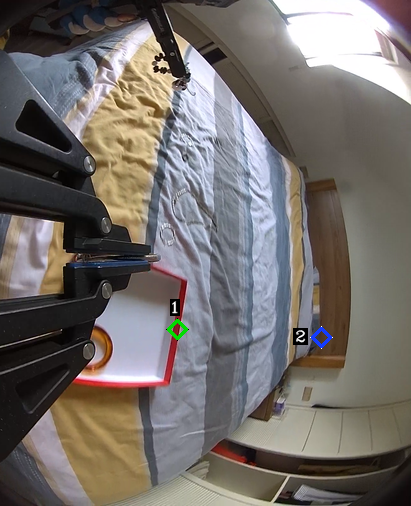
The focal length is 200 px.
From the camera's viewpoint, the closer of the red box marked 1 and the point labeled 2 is the red box marked 1.
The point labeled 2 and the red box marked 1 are 67.0in apart.
